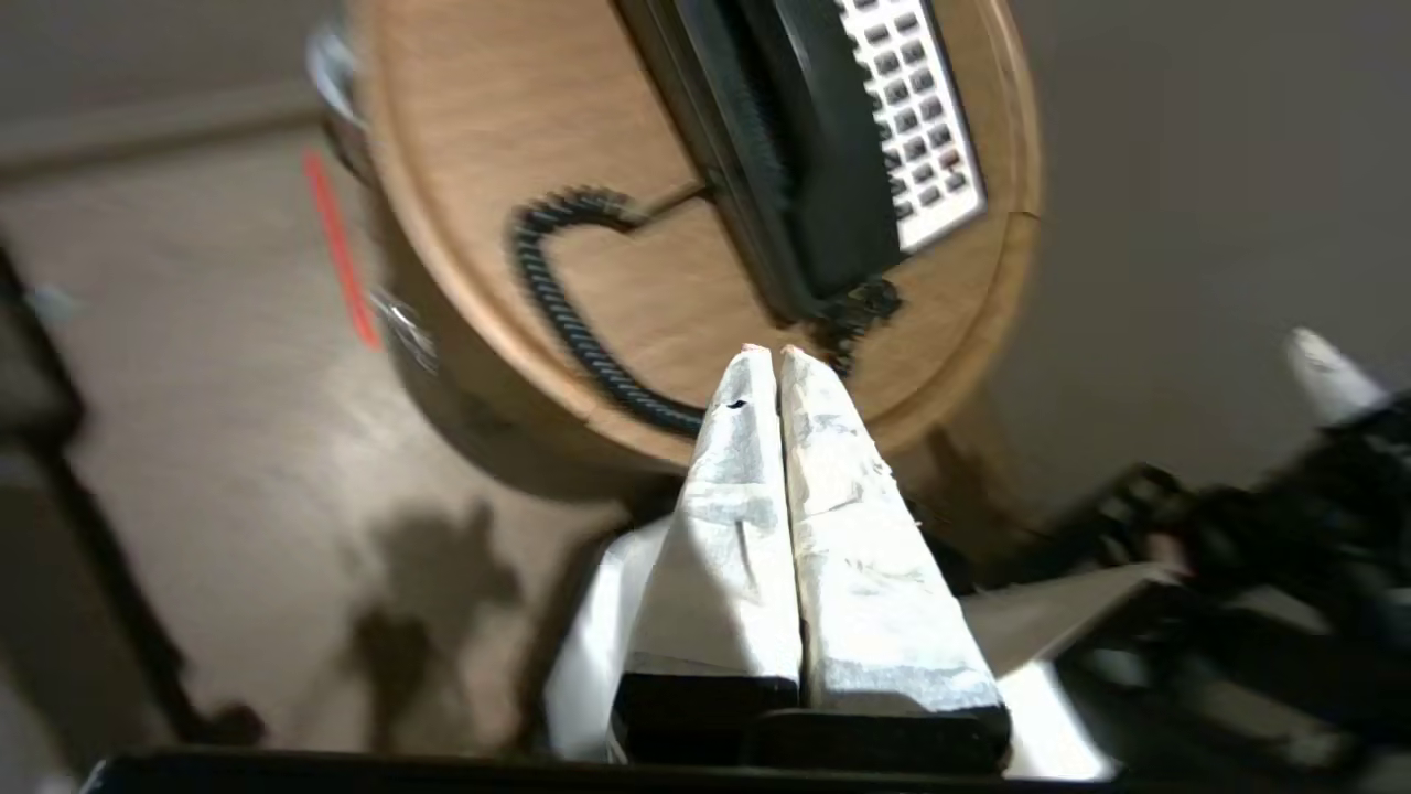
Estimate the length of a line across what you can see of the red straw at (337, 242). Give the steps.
True size ≈ 23.5 cm
Endpoints: (310, 151), (369, 347)
Apparent size = √((369 − 310)² + (347 − 151)²) = 205 px
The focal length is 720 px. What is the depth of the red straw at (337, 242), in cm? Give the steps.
Depth = focal length × true size ÷ apparent size = 720 × 23.5 ÷ 205 = 82.5 cm
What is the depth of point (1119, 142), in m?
0.866
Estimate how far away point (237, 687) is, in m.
0.764
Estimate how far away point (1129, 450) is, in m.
1.021
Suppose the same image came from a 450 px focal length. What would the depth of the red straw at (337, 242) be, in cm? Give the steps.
Depth = focal length × true size ÷ apparent size = 450 × 23.5 ÷ 205 = 51.6 cm
